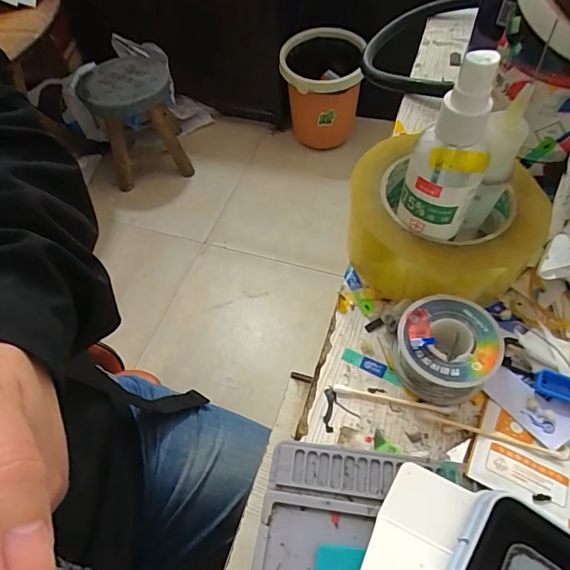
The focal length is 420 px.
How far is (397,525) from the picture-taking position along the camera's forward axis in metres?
0.194

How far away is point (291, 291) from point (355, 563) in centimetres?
97.0

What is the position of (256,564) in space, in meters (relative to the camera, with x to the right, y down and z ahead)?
(-0.014, 0.132, 0.199)

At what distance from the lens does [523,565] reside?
17.4cm

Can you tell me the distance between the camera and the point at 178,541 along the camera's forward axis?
0.434 metres

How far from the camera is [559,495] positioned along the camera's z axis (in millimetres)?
204

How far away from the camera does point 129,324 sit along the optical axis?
1105mm

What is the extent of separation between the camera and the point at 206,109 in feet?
4.836

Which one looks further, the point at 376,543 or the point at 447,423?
the point at 447,423

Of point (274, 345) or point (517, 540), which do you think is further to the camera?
point (274, 345)

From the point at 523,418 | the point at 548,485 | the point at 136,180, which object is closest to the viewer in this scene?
the point at 548,485

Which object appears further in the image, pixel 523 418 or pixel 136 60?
pixel 136 60

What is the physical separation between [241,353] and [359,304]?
2.706 feet

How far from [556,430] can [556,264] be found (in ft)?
0.305

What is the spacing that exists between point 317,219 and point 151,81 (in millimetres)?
625

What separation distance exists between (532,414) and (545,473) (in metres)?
0.030

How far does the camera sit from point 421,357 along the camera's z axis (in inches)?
8.83

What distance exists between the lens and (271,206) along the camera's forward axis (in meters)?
1.352

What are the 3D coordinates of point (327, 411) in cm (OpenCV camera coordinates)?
(2.4, 7.2, 24.0)

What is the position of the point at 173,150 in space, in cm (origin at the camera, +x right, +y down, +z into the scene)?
(-36.5, -43.9, 137.2)

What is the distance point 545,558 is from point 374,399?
0.101 metres

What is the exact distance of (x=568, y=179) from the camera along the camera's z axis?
0.276 meters

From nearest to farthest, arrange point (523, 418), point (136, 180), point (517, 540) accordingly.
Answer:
point (517, 540) → point (523, 418) → point (136, 180)
